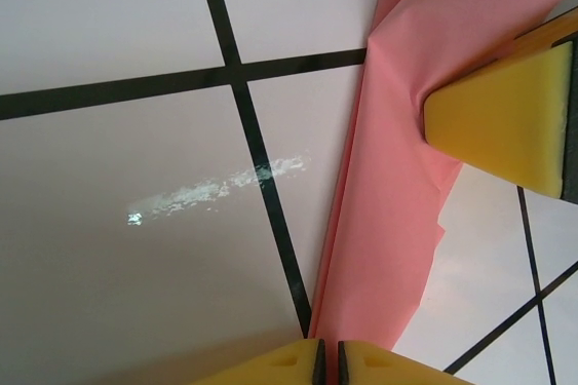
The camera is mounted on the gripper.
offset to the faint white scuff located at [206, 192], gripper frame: left by 3 cm / up by 4 cm / forward by 1 cm
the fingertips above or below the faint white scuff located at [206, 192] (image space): below
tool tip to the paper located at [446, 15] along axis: 5 cm
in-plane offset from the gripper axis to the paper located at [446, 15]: right by 3 cm / up by 7 cm
